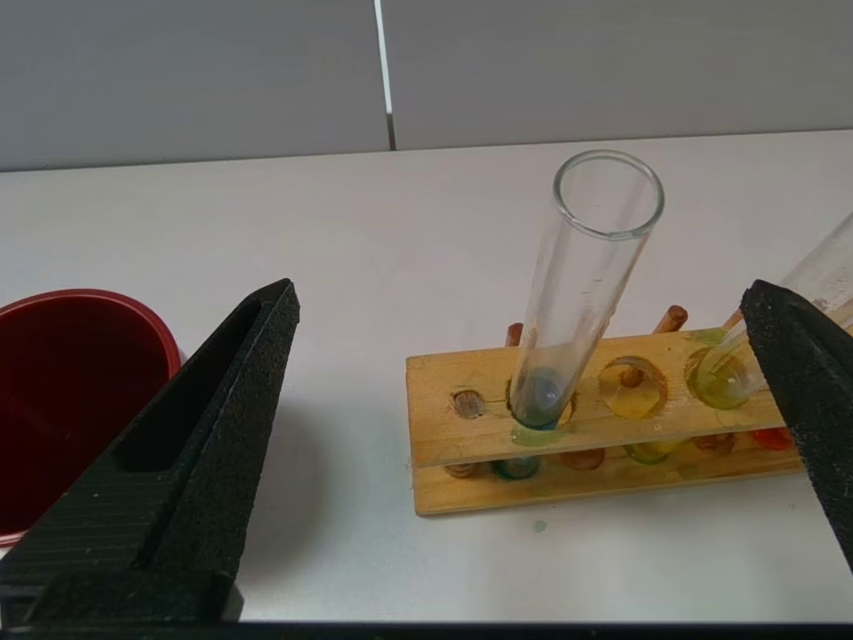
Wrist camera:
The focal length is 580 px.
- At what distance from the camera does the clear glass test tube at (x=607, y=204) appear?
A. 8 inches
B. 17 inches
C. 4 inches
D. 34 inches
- C.
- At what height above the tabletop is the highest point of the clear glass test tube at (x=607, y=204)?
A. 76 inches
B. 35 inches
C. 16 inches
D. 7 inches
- D.
